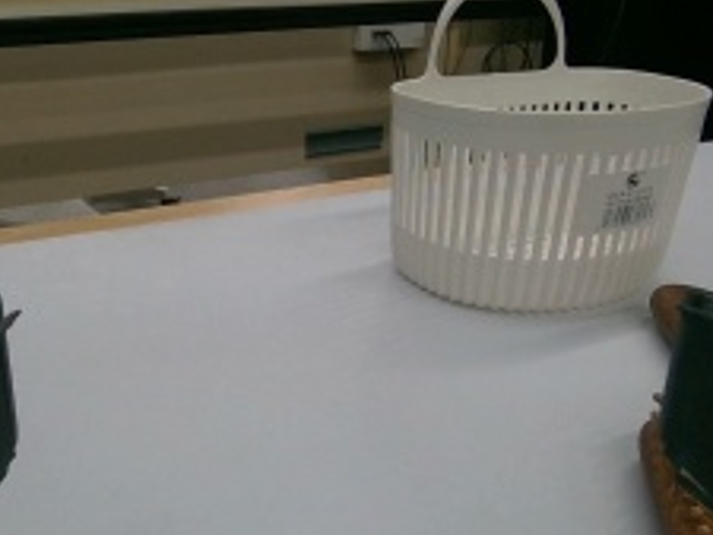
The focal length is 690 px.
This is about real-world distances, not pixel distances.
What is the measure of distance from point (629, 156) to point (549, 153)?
3.9 cm

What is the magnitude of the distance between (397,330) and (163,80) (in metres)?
1.238

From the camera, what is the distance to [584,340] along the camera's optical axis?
33.7cm

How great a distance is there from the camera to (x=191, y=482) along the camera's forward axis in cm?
22.9

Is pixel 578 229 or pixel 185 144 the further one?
pixel 185 144

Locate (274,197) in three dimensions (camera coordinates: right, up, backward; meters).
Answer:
(-0.071, 0.059, -0.575)

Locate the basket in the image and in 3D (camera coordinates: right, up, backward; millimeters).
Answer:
(543, 185), at (82, 37, -324)

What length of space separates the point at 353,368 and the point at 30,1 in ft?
4.041

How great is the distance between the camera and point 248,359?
1.000ft

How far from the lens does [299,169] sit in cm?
166.8

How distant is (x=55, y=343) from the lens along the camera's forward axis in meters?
0.307

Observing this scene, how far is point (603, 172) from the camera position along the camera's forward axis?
0.326 m

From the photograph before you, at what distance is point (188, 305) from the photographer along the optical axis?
350 millimetres

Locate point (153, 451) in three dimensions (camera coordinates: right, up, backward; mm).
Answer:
(-74, -67, -243)

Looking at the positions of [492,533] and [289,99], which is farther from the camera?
[289,99]

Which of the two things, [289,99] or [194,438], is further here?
[289,99]

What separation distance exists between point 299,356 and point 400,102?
0.136 m

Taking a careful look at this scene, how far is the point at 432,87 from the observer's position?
1.271 feet
